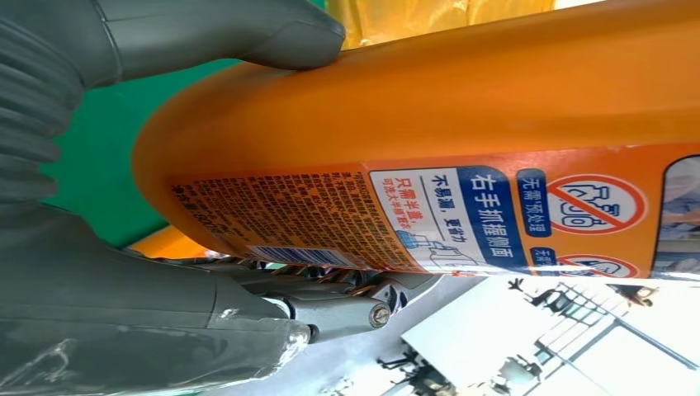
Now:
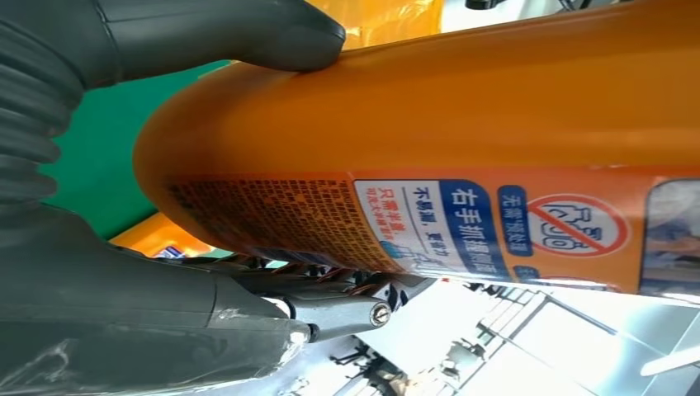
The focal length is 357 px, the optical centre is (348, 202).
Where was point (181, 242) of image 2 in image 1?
hidden
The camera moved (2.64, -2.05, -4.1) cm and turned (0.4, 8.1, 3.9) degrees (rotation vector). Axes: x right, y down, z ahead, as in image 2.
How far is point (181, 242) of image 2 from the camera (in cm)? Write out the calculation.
Match in image 1: hidden, so can't triangulate
Estimated depth ≈ 44.3 cm
